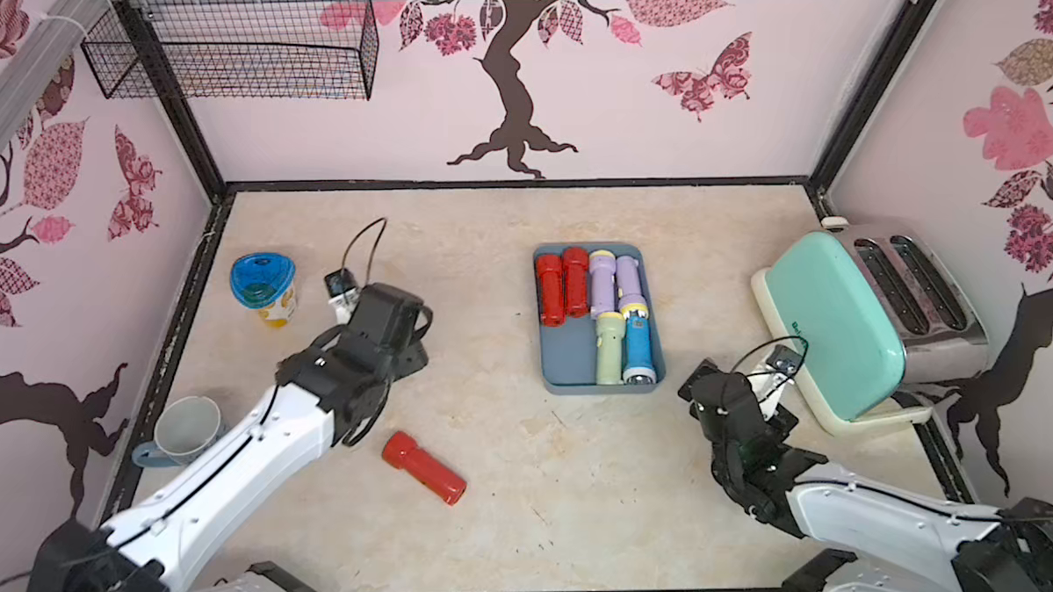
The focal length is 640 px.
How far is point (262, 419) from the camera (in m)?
0.523
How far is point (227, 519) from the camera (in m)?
0.471
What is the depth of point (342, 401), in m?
0.558
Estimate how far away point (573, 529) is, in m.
0.835
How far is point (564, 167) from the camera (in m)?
1.242
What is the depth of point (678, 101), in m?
1.167
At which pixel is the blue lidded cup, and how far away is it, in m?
(265, 282), 0.966 m
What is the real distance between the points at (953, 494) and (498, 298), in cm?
71.6
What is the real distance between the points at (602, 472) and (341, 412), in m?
0.465
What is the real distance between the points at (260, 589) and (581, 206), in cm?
81.8
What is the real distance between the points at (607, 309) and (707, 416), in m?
0.324
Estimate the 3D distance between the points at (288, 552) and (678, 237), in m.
0.806
